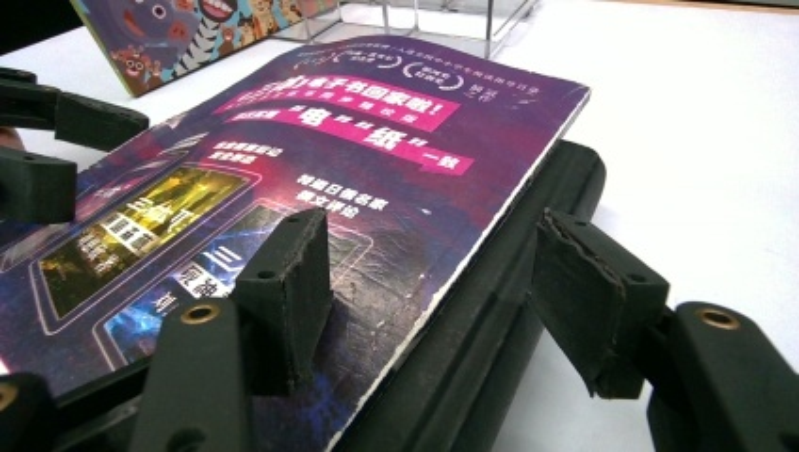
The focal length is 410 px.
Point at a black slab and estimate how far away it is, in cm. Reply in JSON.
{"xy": [509, 283], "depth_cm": 11.9}
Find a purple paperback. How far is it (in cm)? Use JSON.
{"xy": [330, 149], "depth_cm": 15.9}
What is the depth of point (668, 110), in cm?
23.8
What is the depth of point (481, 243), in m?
0.123
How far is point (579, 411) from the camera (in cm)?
12.7
